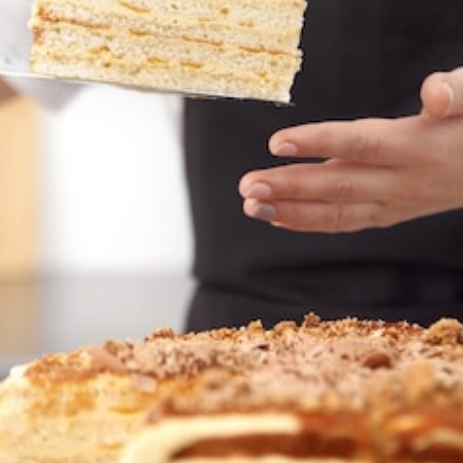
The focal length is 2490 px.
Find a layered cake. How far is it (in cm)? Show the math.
Pixel: (168, 16)
Endpoints: (34, 2), (300, 32)
Size in pixels = sqrt((300 - 34)^2 + (32 - 2)^2) = 268 px
Physical size: about 13.0 cm
Distance = focal length * physical size / size in pixels = 2490 * 13.0 / 268 = 120.8 cm
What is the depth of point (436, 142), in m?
1.169
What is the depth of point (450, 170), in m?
1.185
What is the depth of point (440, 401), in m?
0.949
